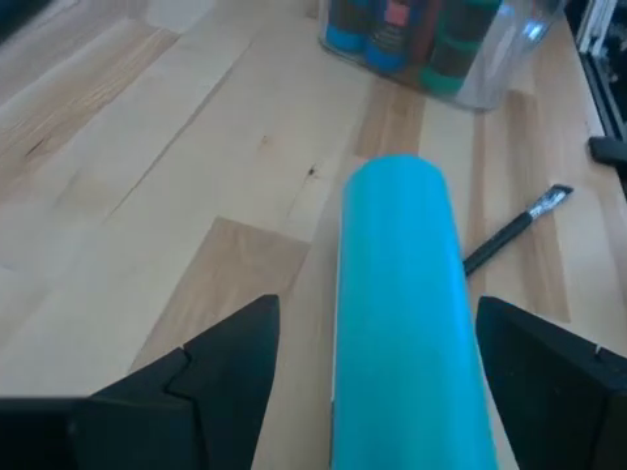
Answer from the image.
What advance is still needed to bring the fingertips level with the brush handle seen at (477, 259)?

102mm along the approach axis.

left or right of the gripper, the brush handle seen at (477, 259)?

Right for the brush handle seen at (477, 259).

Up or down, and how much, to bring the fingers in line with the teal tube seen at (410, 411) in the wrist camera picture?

Target offset 29mm down.

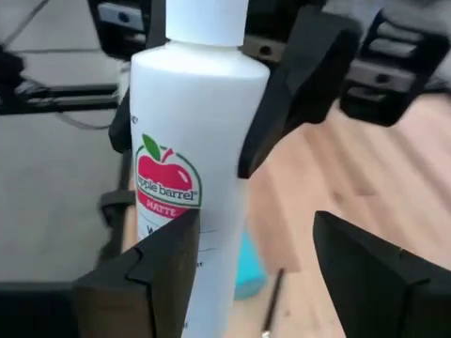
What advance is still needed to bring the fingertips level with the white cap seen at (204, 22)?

8mm along the approach axis.

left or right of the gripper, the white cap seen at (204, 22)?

Left for the white cap seen at (204, 22).

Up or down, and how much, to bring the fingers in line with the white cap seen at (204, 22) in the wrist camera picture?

Target offset 66mm up.

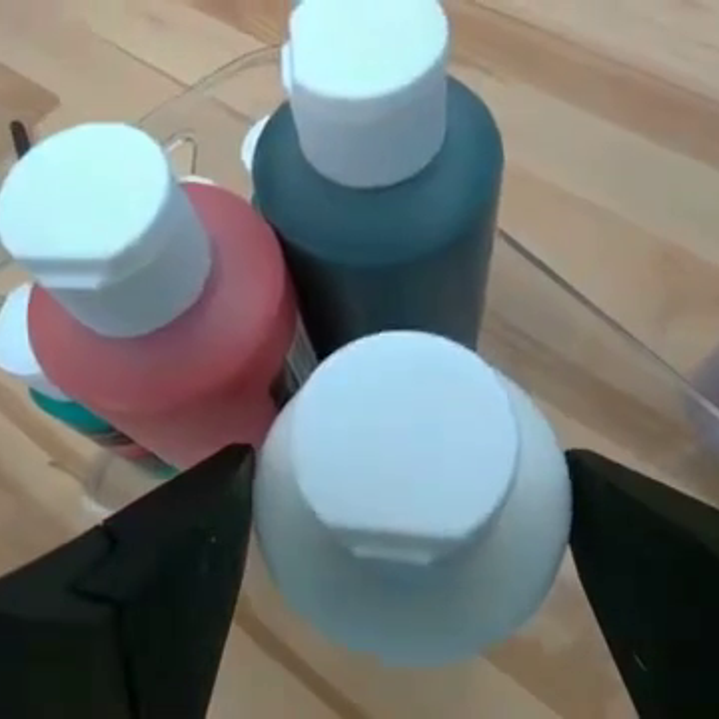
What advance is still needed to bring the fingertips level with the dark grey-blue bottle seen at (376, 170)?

24mm along the approach axis.

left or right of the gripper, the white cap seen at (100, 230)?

Left for the white cap seen at (100, 230).

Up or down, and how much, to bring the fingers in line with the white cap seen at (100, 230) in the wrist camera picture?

Target offset 41mm up.

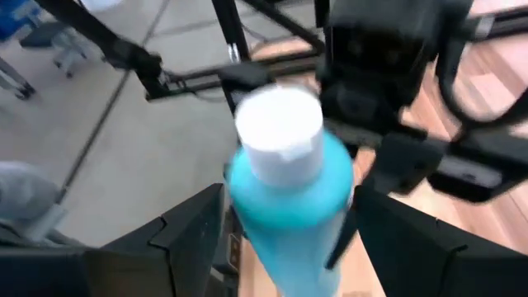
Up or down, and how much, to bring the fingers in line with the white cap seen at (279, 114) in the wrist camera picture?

Target offset 37mm up.

